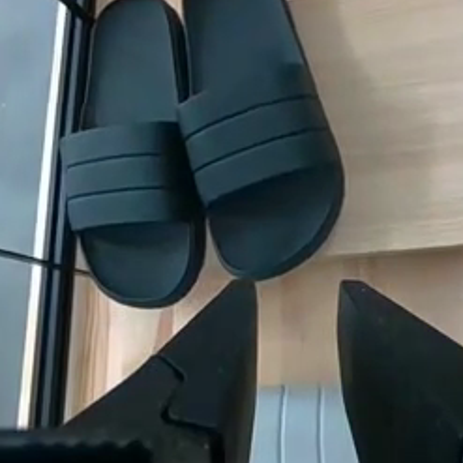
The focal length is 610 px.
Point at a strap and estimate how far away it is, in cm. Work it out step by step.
Pixel: (128, 188)
Edges: (65, 181), (188, 168)
Size in pixels = sqrt((188 - 65)**2 + (181 - 168)**2) = 124 px
Physical size ~ 8.9 cm
Depth = focal length * physical size / size in pixels = 610 * 8.9 / 124 = 43.8 cm
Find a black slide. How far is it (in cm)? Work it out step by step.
Pixel: (267, 164)
Edges: (184, 134), (317, 93)
Size in pixels = sqrt((317 - 184)**2 + (134 - 93)**2) = 139 px
Physical size ~ 8.9 cm
Depth = focal length * physical size / size in pixels = 610 * 8.9 / 139 = 39.1 cm
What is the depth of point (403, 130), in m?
0.411
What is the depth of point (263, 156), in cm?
38.1
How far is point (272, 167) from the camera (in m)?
0.380
